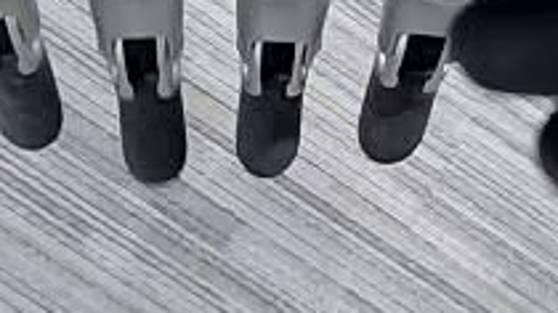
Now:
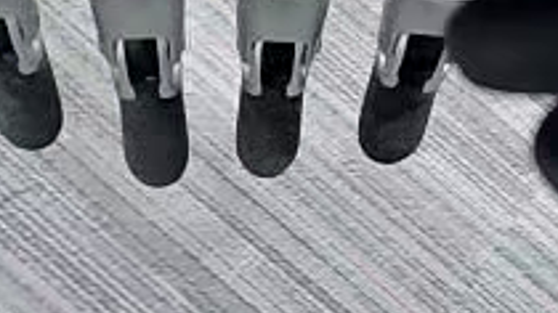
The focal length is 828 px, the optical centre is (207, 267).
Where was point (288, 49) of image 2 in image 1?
on the gripper
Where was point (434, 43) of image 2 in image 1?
on the gripper
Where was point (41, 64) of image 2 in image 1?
on the gripper
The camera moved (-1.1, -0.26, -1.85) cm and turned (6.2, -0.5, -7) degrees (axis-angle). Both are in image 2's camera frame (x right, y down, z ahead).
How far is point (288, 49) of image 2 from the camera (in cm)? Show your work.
Match in image 1: it moves with the camera, so can't triangulate
Depth by eye ≈ 15.9 cm
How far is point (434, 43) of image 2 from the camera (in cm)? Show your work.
Match in image 1: it moves with the camera, so can't triangulate
Depth by eye ≈ 15.1 cm
